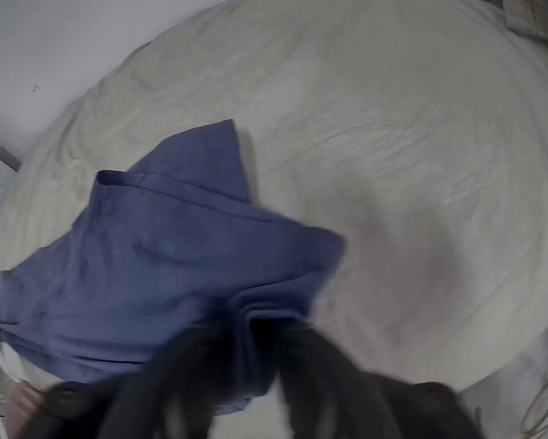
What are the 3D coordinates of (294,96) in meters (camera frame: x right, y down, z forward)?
(0.020, -0.104, 0.172)

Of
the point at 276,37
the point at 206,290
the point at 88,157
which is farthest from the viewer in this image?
the point at 88,157

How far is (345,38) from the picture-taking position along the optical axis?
0.619 ft

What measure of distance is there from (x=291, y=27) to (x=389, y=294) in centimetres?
33.6

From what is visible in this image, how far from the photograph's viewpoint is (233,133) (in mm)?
166

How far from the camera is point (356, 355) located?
0.097 m

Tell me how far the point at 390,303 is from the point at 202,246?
0.113 meters

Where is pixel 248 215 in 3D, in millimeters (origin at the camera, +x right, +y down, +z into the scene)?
(-16, -2, 137)

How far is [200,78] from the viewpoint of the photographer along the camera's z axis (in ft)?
0.795

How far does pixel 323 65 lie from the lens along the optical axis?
0.179 meters

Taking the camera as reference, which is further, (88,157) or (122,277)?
(88,157)

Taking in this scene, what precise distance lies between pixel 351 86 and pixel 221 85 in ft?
0.466

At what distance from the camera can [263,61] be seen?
0.701 ft

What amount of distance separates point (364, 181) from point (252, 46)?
0.250m

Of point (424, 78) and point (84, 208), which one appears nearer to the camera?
point (424, 78)

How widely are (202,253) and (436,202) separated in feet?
0.478

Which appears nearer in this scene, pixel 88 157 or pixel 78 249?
pixel 78 249

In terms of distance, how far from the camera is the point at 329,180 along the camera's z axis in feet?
0.445

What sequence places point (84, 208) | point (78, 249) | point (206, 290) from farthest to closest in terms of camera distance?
point (84, 208) → point (78, 249) → point (206, 290)

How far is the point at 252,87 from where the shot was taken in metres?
0.195

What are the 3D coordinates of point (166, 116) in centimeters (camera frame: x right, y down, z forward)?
(-12.6, -12.4, 22.6)

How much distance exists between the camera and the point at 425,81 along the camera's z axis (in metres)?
0.139

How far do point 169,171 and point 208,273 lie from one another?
0.296 ft
